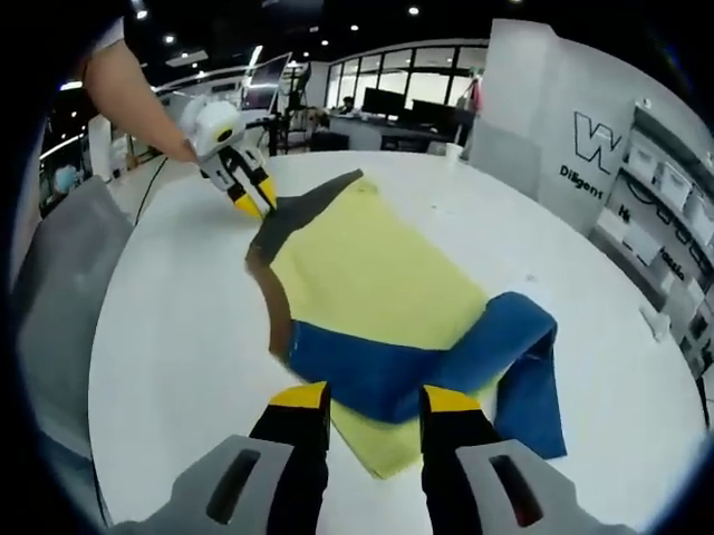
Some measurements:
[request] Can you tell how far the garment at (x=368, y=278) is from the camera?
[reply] 25.3 cm
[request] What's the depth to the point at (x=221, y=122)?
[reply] 19.5 cm
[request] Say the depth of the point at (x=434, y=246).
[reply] 32.0 cm
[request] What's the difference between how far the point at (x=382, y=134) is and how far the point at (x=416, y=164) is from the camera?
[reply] 120.6 cm
